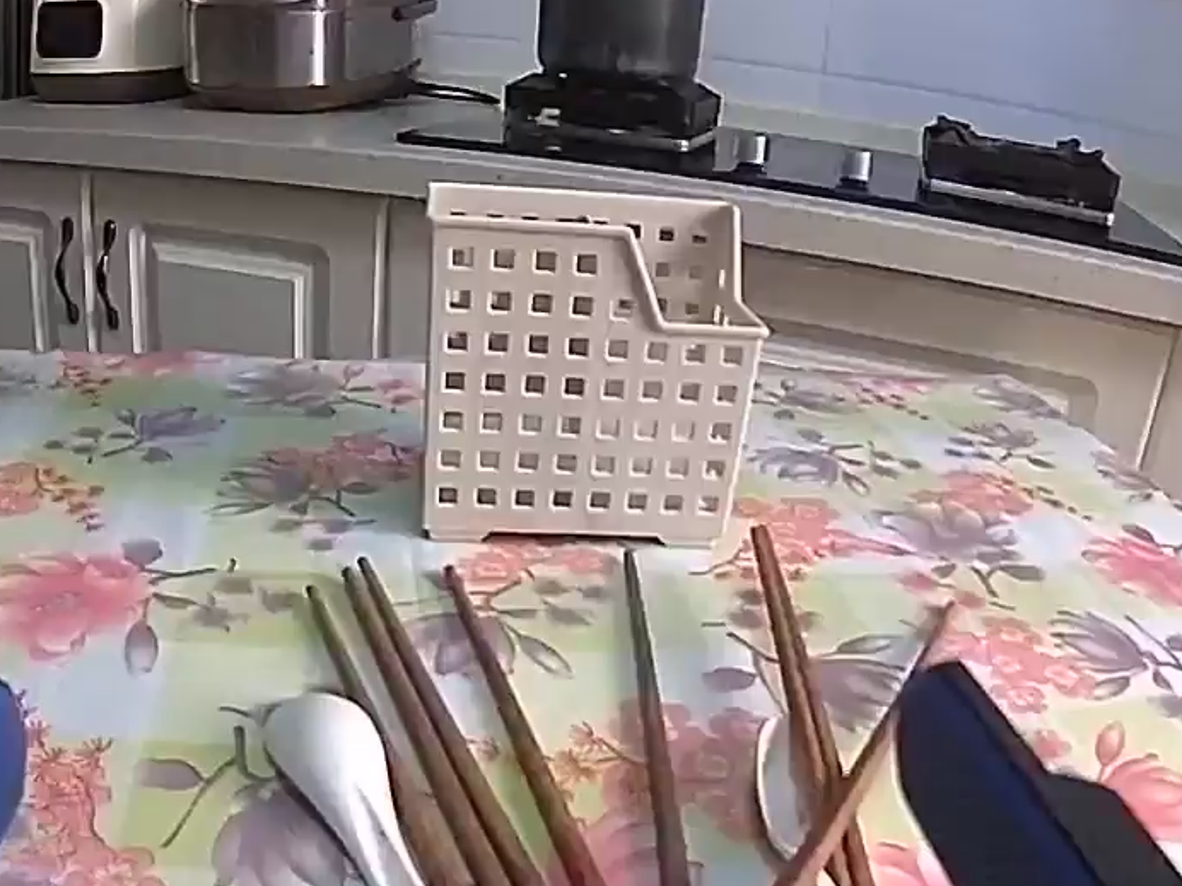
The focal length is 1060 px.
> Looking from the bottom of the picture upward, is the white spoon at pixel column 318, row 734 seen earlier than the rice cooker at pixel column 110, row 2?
yes
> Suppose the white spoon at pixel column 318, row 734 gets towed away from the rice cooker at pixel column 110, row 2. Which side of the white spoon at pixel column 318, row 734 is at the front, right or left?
right
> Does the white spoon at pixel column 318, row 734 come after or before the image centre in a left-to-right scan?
before
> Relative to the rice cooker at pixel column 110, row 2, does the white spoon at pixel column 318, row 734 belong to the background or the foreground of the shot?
the foreground
